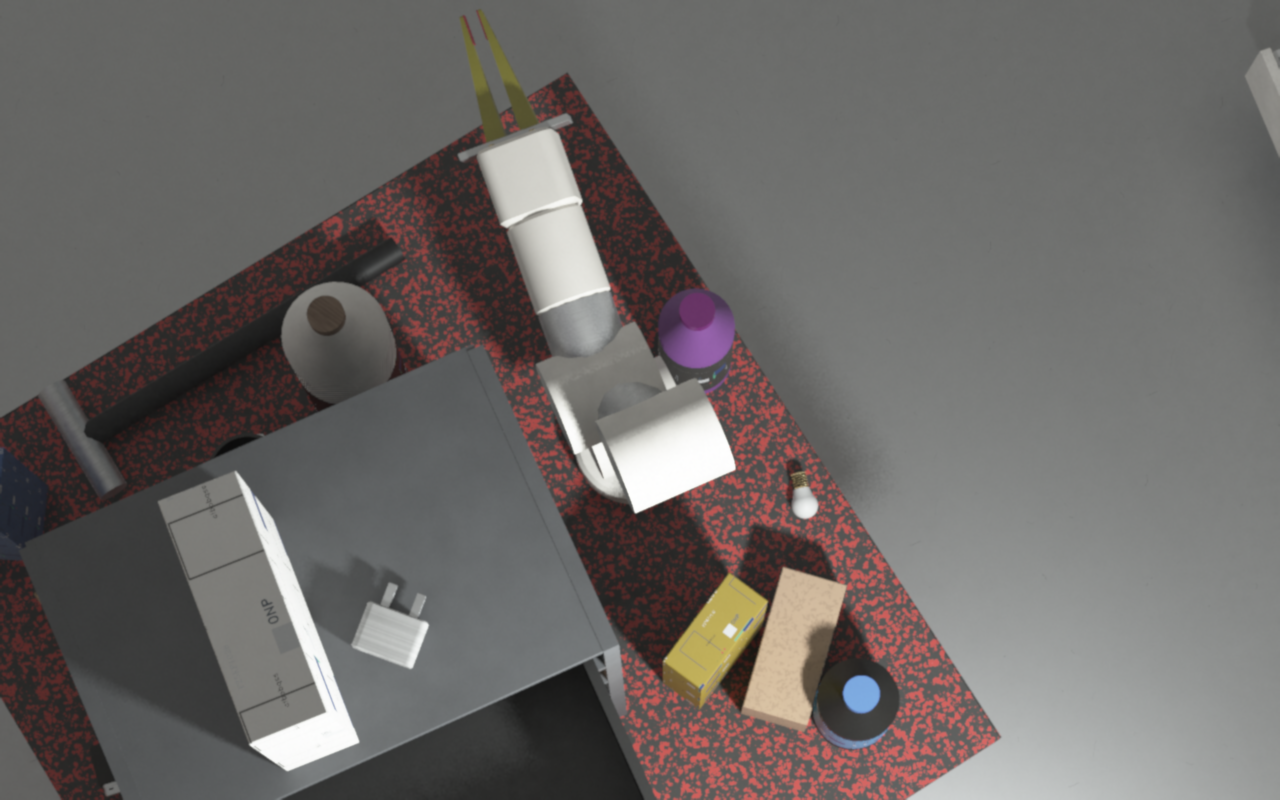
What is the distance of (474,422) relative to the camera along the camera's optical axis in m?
2.370

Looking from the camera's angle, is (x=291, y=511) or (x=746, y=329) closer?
(x=291, y=511)

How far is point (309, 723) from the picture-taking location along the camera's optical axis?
2.125 m

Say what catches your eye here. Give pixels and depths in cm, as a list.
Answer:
- charger (391, 630): 232.6 cm

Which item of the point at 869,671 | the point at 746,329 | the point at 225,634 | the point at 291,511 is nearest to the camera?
the point at 225,634

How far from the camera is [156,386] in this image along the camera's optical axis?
2885 millimetres

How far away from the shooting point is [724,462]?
98.48 inches

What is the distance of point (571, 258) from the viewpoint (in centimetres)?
254.5

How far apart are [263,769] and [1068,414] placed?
1.571 metres

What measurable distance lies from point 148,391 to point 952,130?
3.967 feet

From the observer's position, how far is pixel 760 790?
9.312 feet

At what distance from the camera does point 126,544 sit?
2355 mm

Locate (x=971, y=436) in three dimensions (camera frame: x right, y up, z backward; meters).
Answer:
(0.374, -0.041, -3.676)

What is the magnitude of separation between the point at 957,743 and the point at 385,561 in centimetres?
70.0

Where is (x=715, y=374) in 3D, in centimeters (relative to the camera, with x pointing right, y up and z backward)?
(6.6, 2.2, -283.8)

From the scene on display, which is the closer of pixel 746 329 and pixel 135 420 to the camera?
pixel 135 420

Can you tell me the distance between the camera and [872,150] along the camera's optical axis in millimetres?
3740

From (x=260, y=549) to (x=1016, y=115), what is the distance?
5.912 ft
